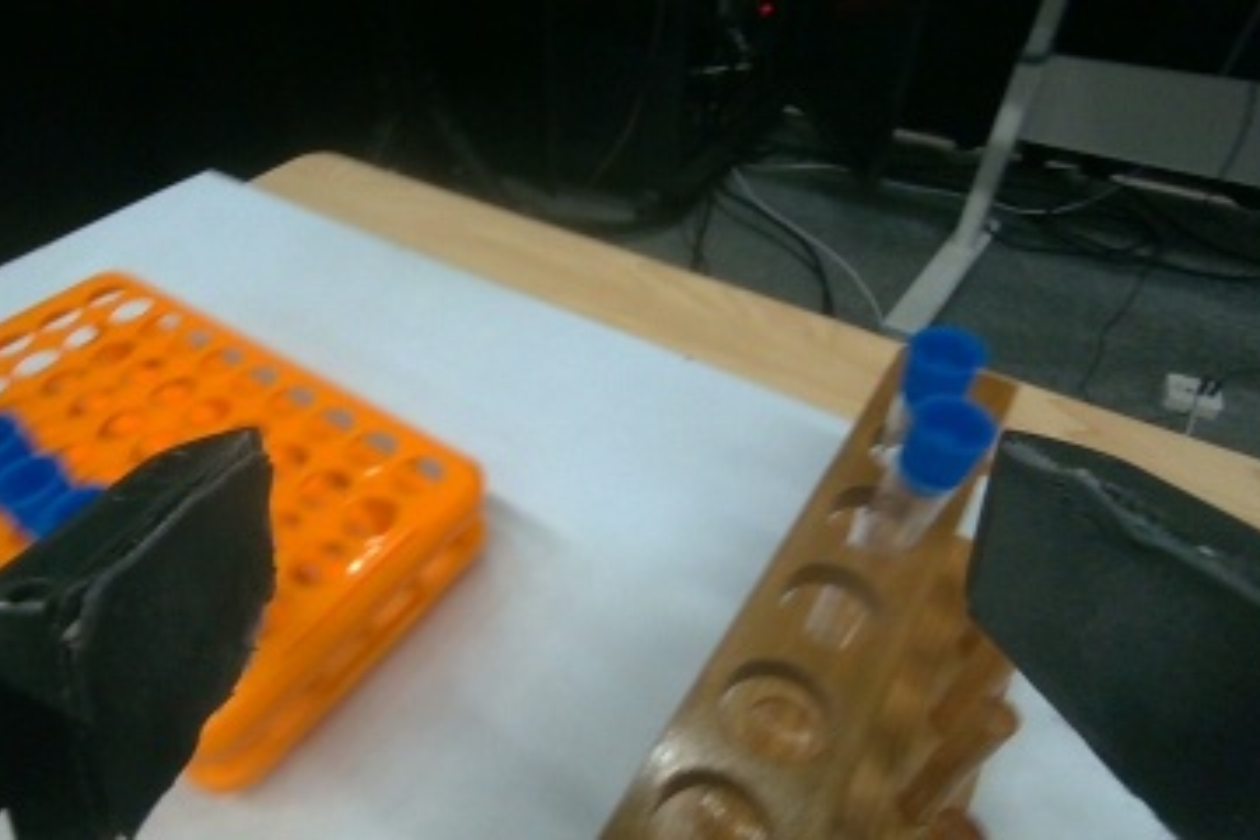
what depth is the blue cap at (953, 432) at
16.2 centimetres
In the real world, how long is the blue cap at (953, 432)?
2.1 centimetres
Give me the depth of the brown wooden test-tube stand.
15.5 centimetres
How far is the brown wooden test-tube stand at (845, 719) from the orange rack at (117, 372)?
29.3 centimetres
What's the range from the camera to the orange rack at (117, 372)?
31.0 centimetres
